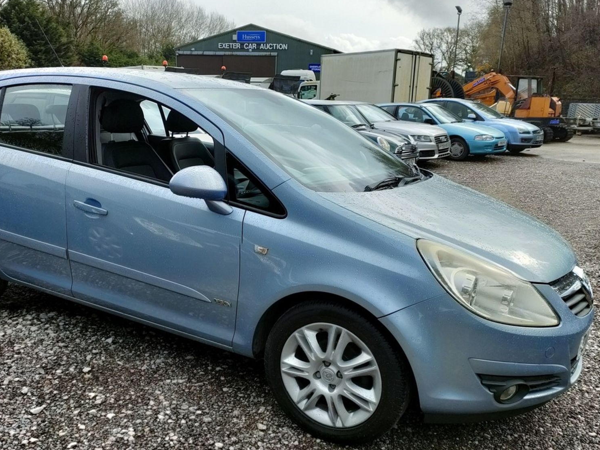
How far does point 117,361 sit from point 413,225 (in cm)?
192

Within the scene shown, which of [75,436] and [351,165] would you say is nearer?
[75,436]

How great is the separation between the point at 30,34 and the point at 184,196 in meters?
38.2

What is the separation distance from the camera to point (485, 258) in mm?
2439

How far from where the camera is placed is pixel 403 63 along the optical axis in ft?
66.9

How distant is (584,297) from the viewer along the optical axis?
2.70m

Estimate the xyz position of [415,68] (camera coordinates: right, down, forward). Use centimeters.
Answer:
(421, -571, 2103)

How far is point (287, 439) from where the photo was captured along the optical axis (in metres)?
2.62

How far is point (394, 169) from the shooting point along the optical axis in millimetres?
3432

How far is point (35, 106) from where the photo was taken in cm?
348

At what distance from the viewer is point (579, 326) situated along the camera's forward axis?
2.51 m

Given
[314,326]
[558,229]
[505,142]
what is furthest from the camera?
[505,142]

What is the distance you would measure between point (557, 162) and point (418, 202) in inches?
536

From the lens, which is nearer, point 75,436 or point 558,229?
point 75,436

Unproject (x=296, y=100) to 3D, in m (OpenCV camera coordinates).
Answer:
(-0.03, -0.85, 3.91)

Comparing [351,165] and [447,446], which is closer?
[447,446]

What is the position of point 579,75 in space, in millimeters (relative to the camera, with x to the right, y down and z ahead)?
(17884, -9570, 37370)

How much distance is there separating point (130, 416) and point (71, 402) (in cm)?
36

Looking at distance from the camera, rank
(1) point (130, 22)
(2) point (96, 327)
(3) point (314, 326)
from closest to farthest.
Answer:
1. (3) point (314, 326)
2. (2) point (96, 327)
3. (1) point (130, 22)

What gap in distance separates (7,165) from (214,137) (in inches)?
56.6

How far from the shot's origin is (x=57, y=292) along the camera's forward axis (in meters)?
3.38

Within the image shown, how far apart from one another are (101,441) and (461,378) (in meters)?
1.64

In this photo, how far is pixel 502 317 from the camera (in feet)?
7.63
